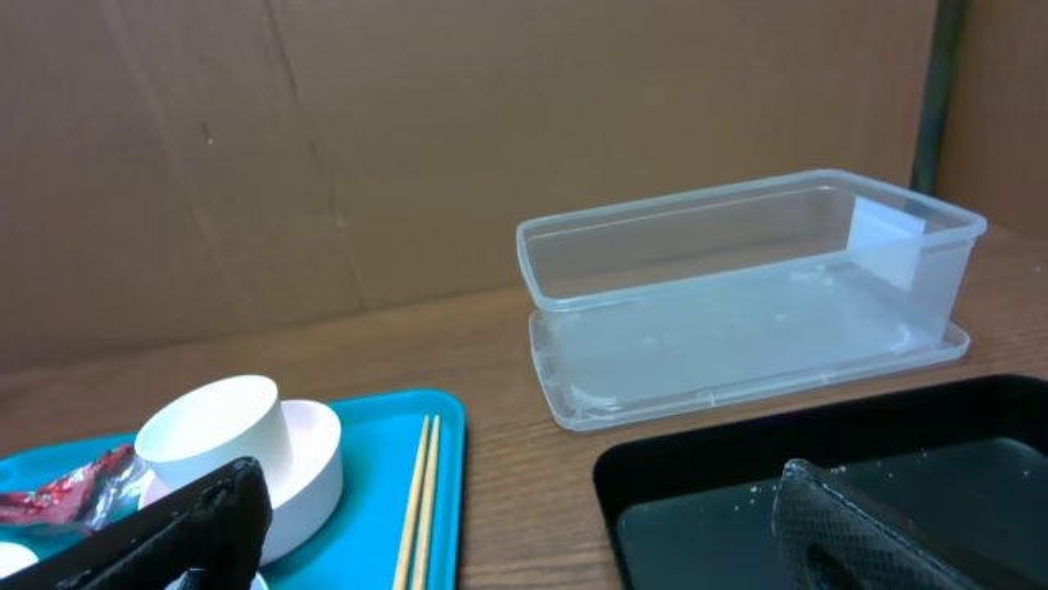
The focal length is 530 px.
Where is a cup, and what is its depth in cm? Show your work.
Location: (184, 435)
Edge pixels: (138, 432), (287, 432)
Apparent size = 287 − 138 = 149 px
True size ≈ 8.3 cm
Depth = focal length × true size / apparent size = 530 × 8.3 / 149 = 29.5 cm
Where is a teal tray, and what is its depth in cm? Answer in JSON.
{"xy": [347, 556], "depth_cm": 31.6}
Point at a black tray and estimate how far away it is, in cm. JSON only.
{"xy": [940, 448], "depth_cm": 32.1}
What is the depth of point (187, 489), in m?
0.077
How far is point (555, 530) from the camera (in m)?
0.316
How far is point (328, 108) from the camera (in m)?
0.545
